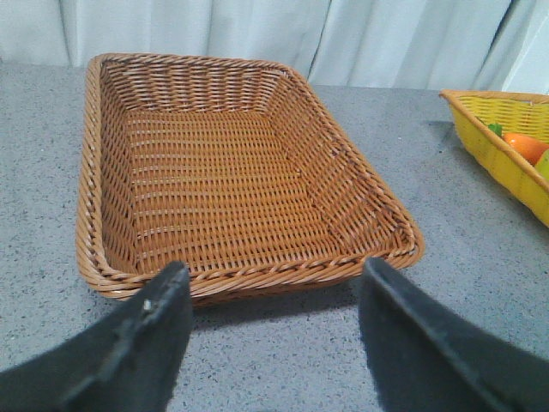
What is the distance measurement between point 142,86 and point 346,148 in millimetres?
244

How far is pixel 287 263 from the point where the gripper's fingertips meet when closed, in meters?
0.16

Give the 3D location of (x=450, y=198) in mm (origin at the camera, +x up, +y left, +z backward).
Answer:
(-11, -204, -494)

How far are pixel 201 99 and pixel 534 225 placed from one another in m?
0.41

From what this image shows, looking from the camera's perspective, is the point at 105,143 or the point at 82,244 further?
the point at 105,143

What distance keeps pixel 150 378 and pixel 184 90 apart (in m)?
0.46

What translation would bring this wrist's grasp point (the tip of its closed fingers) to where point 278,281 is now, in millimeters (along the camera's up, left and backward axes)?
(-25, -2, -148)

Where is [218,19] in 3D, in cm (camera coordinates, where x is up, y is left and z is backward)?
(23.6, 7.9, -59.2)

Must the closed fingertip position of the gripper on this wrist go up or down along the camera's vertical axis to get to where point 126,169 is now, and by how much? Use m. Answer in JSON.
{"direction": "up", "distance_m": 0.051}

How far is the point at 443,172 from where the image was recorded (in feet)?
1.78

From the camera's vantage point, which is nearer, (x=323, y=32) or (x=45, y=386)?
(x=45, y=386)

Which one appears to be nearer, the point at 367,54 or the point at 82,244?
the point at 82,244

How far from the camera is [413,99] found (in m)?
0.71

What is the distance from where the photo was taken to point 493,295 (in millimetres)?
385

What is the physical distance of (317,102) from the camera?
0.47 meters

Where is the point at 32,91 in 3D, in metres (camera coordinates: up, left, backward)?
(0.114, 0.283, -0.498)

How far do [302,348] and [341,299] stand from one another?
0.190ft

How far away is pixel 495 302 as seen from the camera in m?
0.38

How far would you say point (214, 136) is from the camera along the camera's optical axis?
1.577ft

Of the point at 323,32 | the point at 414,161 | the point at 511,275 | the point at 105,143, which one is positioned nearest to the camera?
the point at 105,143

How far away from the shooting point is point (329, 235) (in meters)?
0.39

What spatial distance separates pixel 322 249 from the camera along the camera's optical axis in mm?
370

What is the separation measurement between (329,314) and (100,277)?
0.576 ft

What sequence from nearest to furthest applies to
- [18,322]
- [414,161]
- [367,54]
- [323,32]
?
1. [18,322]
2. [414,161]
3. [323,32]
4. [367,54]

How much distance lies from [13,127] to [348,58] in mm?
475

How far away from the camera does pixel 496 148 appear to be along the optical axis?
503mm

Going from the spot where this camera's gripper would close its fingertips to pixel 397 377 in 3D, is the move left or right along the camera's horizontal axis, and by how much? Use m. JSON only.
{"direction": "right", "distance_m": 0.026}
